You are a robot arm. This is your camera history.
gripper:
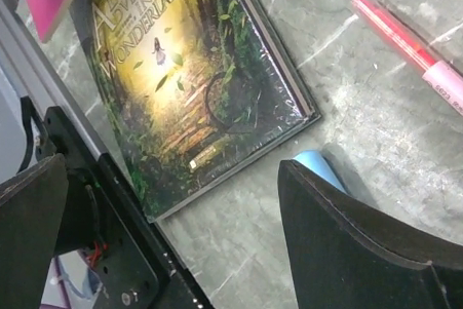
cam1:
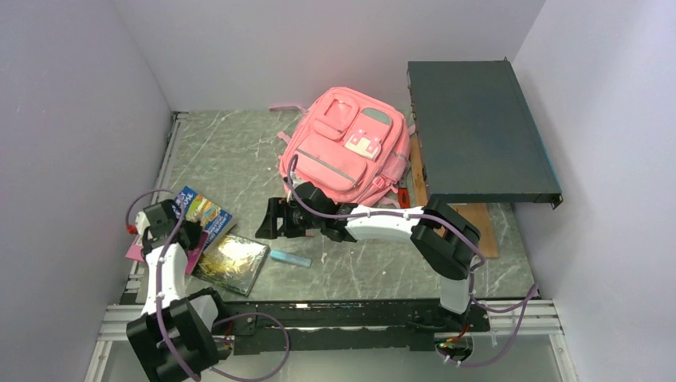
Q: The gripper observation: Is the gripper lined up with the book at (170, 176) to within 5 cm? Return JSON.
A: {"result": false}
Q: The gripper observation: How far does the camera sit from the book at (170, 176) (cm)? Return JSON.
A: {"result_cm": 28.5}
